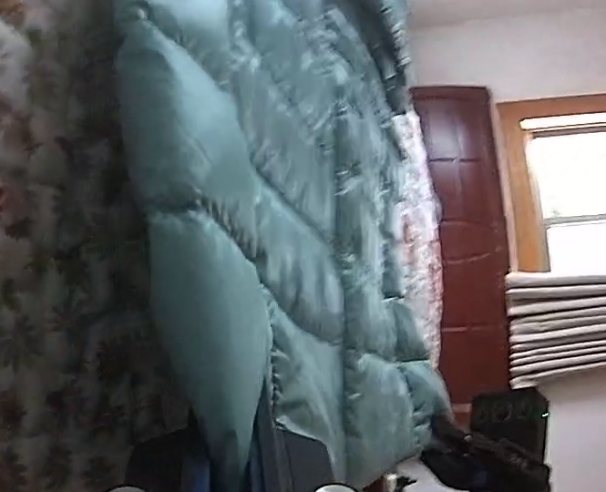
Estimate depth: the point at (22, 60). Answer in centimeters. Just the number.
11.7
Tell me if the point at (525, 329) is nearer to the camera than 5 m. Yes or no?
yes
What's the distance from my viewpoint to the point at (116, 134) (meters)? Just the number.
0.151
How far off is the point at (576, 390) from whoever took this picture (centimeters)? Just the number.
244.7
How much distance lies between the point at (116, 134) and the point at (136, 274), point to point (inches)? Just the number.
1.6
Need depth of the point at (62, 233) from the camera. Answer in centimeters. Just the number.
12.8
